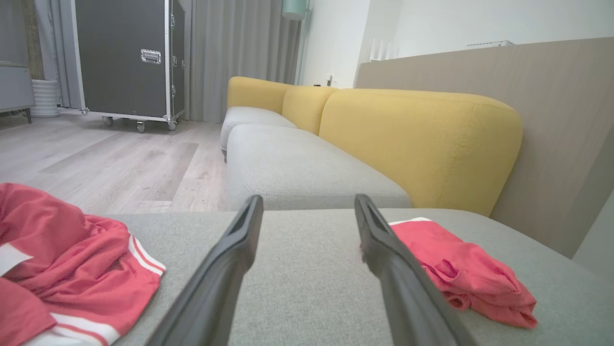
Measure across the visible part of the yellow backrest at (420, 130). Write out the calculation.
Actual size ≈ 42.2 cm
Edge pixels: (412, 202), (425, 91)
Size in pixels = √((425 - 412)² + (202 - 91)²) = 112 px
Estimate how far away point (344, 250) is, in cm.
33.6
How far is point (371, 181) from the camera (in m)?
0.800
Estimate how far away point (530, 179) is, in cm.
76.5
